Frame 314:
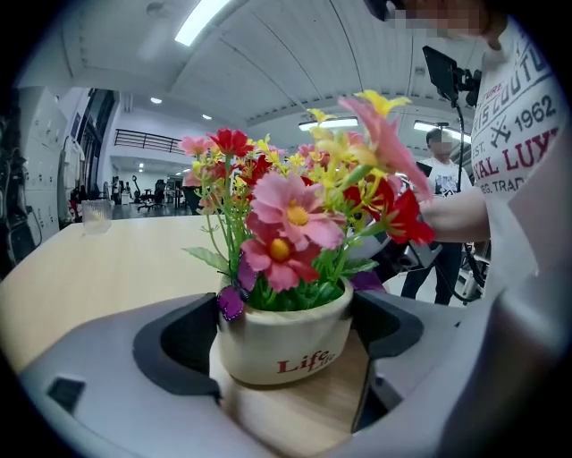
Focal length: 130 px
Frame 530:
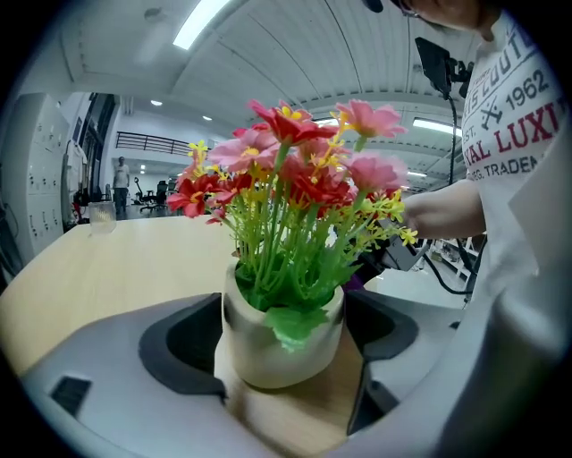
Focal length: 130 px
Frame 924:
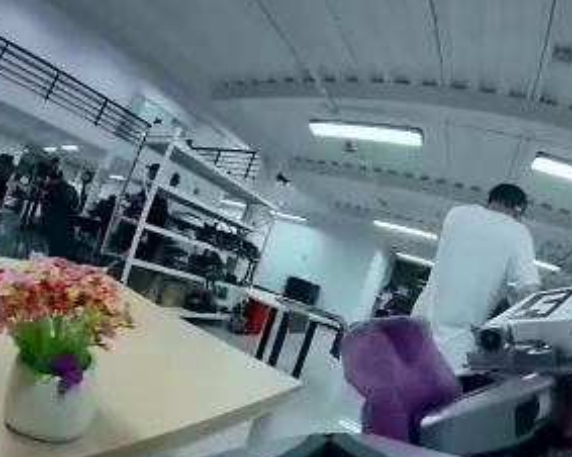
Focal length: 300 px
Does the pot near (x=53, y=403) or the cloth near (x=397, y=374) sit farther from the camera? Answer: the pot
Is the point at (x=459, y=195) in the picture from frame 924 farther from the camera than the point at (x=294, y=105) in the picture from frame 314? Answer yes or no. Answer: yes
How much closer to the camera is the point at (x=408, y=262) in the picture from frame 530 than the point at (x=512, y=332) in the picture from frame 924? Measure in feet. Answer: 0.1 ft
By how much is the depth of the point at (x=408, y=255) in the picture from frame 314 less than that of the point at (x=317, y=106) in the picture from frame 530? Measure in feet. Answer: 5.9 ft
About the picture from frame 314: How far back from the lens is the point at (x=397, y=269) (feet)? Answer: 0.6 ft
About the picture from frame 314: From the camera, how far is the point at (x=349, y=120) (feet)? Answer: 6.2 ft
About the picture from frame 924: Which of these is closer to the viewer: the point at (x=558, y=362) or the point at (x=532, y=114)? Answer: the point at (x=558, y=362)
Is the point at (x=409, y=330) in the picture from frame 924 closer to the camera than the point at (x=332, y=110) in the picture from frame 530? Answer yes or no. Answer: yes
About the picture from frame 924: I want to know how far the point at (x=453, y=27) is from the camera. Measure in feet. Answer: 6.0 ft
